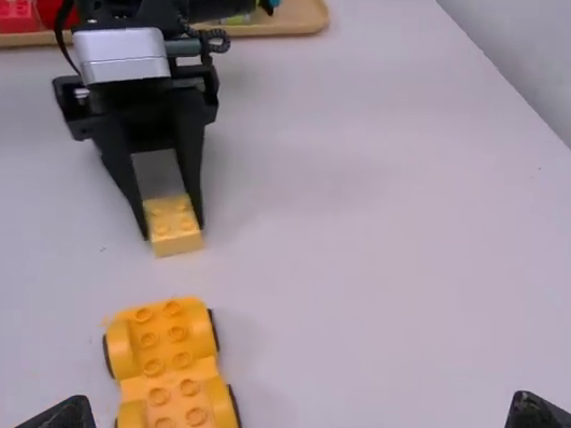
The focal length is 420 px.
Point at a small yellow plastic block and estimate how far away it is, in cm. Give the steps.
Position in the image: (176, 419)
Endpoints: (122, 401), (220, 376)
Span in pixels = sqrt((220 - 122)**2 + (401 - 376)**2) = 101 px
True span ~ 5.1 cm
Distance from the camera = focal length * true span / span in pixels = 420 * 5.1 / 101 = 21.2 cm
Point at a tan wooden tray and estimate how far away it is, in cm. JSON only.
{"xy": [299, 16], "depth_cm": 48.2}
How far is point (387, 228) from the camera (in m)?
0.330
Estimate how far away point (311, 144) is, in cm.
37.1
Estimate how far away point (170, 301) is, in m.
0.247
